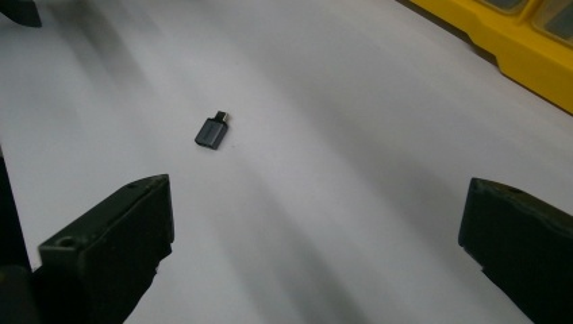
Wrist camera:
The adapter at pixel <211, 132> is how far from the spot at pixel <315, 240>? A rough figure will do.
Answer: about 9 centimeters
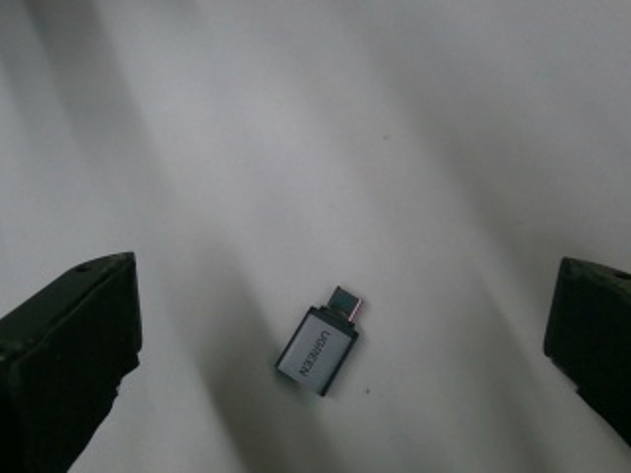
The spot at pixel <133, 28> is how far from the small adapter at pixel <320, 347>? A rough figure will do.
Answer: about 13 centimeters
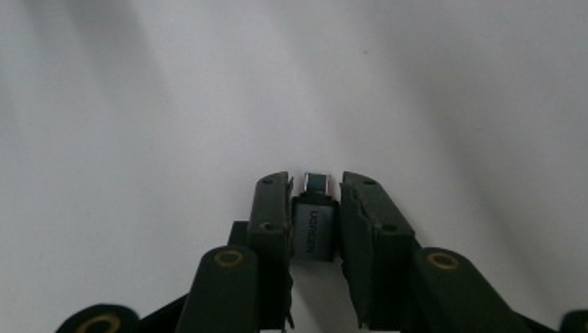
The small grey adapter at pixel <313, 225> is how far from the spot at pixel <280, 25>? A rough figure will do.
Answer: about 8 centimeters
